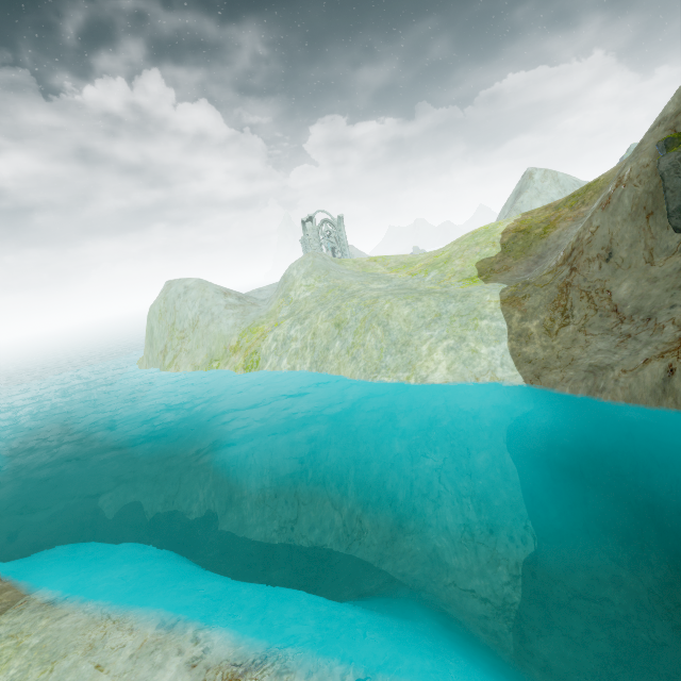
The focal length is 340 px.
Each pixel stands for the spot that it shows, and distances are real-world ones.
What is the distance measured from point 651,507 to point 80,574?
17.9 metres

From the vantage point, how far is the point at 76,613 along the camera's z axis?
26.9 feet

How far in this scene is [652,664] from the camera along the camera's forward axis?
923cm

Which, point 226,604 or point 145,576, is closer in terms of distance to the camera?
point 226,604

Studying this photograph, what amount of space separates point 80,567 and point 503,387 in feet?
55.4

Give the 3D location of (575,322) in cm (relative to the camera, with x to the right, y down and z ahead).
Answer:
(1042, -78, 1512)

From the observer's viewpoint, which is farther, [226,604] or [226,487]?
[226,487]

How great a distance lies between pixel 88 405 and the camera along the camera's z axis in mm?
38031

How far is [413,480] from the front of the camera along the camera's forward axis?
14.4 metres

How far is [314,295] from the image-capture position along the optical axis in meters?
29.2

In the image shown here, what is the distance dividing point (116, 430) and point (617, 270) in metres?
37.6

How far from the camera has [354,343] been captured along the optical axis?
21.6 metres

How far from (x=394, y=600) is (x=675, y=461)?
9.85m

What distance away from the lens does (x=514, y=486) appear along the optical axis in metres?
12.9

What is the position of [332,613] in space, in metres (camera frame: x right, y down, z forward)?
(-0.18, 6.14, 7.66)

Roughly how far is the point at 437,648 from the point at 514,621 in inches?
206

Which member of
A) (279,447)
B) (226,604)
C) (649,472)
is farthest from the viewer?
(279,447)

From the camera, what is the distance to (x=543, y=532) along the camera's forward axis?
11.9m

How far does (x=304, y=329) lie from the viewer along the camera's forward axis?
25.4 metres

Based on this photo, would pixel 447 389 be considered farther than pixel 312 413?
No

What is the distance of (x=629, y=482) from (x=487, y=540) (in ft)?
16.7

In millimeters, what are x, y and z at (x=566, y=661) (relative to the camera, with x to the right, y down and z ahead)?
(6298, 8936, 9484)

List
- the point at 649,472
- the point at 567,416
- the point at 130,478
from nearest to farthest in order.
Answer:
the point at 649,472, the point at 567,416, the point at 130,478
